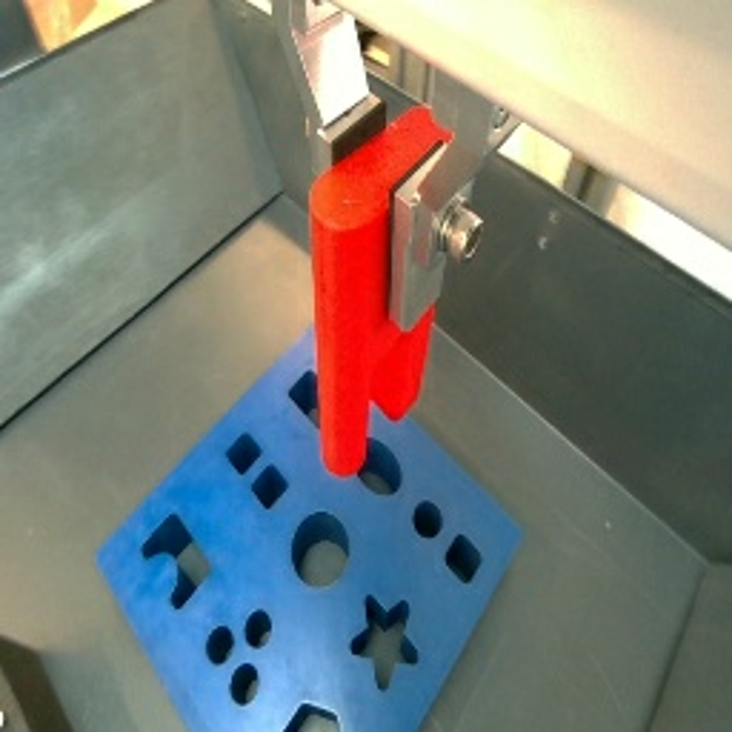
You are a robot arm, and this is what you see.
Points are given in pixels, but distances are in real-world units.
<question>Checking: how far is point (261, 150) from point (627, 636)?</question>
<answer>53.8 cm.</answer>
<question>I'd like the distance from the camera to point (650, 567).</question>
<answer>37.4 cm.</answer>
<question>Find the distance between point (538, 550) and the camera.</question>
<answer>38.1 cm.</answer>
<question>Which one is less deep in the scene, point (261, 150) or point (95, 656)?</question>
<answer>Point (95, 656).</answer>
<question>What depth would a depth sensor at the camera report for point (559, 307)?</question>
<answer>38.9 cm.</answer>
